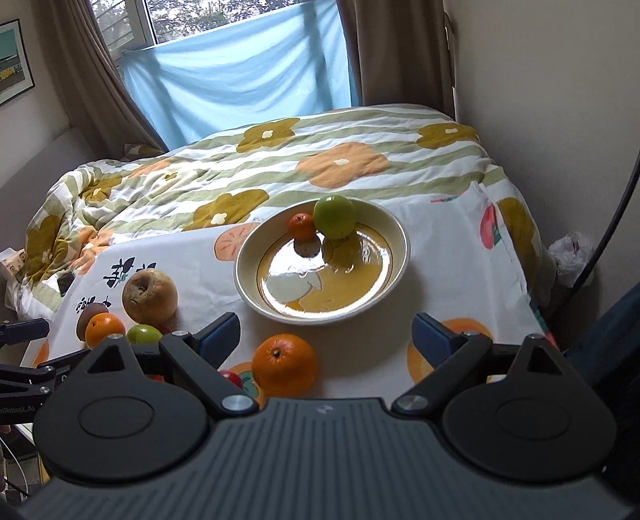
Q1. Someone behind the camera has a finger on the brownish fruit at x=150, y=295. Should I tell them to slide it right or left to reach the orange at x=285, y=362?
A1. Right.

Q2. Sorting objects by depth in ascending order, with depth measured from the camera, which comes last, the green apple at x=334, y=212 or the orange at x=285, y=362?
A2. The green apple.

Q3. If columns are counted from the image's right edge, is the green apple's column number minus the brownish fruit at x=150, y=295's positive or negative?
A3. Negative.

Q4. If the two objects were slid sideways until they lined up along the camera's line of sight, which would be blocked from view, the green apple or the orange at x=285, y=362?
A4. The green apple.

